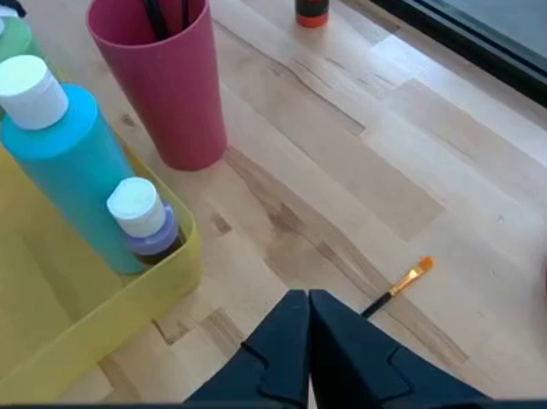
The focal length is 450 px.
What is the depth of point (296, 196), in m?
0.351
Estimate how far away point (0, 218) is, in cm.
36.2
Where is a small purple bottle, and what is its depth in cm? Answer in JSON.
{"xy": [145, 218], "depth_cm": 23.2}
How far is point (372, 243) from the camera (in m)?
0.327
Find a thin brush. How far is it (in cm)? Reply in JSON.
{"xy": [427, 262], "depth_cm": 31.5}
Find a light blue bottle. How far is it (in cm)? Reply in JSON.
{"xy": [57, 135], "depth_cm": 21.0}
